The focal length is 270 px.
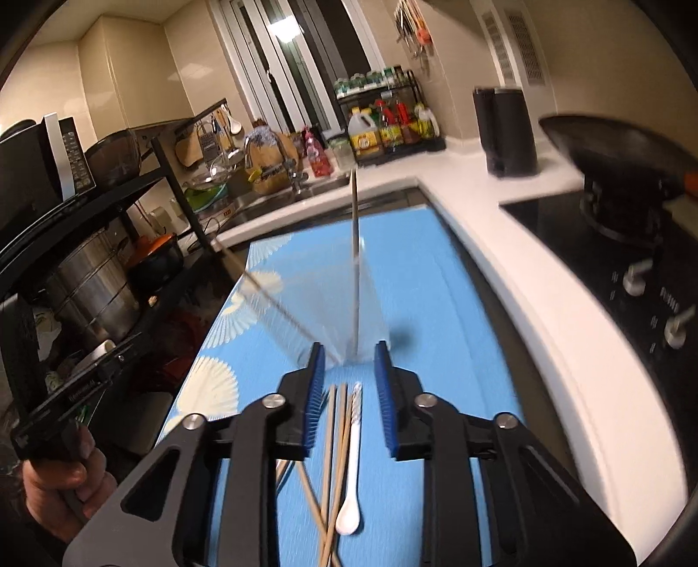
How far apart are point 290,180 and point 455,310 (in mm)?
1195

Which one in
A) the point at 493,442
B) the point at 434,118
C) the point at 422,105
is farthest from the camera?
the point at 422,105

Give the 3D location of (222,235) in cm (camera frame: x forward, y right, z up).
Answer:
(101.7, -52.5, 21.4)

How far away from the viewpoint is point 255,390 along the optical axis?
1.188 ft

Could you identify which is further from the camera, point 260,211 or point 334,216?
point 260,211

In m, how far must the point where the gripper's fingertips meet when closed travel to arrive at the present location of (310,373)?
0.037

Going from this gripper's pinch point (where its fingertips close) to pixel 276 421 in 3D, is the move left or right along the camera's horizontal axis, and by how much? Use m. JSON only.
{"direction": "left", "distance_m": 0.023}

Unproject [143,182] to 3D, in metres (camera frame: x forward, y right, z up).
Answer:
(0.625, -0.658, 0.334)

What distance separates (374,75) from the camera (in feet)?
3.104

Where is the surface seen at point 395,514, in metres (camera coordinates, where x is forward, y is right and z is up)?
(0.178, 0.043, -0.211)

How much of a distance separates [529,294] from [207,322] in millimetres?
1065

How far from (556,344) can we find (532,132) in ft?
1.962

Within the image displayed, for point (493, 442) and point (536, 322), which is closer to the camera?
point (493, 442)

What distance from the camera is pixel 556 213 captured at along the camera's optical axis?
367 mm

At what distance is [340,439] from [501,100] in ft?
2.416

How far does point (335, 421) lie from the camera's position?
286mm

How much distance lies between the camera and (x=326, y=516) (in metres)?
0.191

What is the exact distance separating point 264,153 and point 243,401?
110.5cm

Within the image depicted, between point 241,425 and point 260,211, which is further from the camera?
point 260,211

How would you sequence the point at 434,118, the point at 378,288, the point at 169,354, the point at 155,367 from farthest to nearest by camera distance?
1. the point at 434,118
2. the point at 169,354
3. the point at 155,367
4. the point at 378,288

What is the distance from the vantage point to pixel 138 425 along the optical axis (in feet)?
1.821

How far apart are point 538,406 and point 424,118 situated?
1106 mm

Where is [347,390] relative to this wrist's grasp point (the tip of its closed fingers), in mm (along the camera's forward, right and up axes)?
(191, -2, -94)

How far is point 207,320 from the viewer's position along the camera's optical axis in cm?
97.8

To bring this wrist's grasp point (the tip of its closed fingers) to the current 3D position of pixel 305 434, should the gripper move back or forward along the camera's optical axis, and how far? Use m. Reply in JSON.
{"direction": "back", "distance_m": 0.060}

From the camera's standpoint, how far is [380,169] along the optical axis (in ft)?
3.336

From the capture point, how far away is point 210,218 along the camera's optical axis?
123.6 centimetres
